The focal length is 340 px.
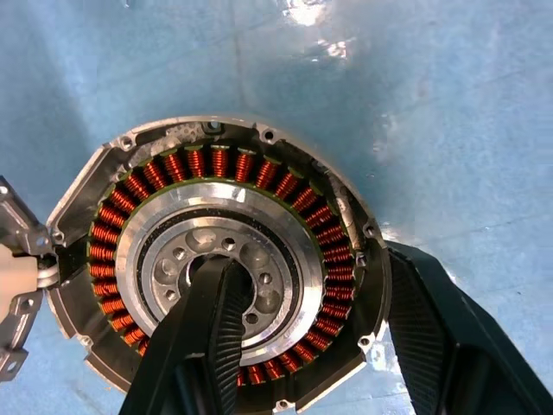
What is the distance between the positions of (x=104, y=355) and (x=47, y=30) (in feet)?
0.341

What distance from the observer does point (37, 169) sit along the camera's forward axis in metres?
0.125

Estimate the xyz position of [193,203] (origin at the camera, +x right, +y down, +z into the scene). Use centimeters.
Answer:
(-2.2, -0.2, 9.2)

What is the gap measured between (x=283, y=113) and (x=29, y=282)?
8.6 cm

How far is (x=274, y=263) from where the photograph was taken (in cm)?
9.5

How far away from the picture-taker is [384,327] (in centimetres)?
9.3

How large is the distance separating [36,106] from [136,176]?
0.182ft

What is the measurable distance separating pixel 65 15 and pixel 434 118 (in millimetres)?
118

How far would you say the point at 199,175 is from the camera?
0.298 ft

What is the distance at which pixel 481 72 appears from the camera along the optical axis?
0.318 feet

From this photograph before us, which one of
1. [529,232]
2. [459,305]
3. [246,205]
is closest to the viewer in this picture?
[459,305]

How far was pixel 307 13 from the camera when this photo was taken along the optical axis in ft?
0.319

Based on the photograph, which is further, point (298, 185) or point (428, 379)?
point (298, 185)

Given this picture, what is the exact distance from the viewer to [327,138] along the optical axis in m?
0.108

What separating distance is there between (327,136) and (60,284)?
0.090m

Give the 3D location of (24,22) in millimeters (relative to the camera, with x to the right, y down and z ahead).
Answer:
(-80, -60, 107)

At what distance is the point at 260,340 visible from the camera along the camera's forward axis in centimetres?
10.4

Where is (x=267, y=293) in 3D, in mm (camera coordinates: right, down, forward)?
(-3, 24, 100)

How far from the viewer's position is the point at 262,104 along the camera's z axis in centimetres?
10.7

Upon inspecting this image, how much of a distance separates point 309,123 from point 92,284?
81 millimetres

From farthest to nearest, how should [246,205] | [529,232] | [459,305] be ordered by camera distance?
[529,232] > [246,205] > [459,305]

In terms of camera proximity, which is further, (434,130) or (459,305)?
(434,130)

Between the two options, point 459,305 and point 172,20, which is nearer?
point 459,305
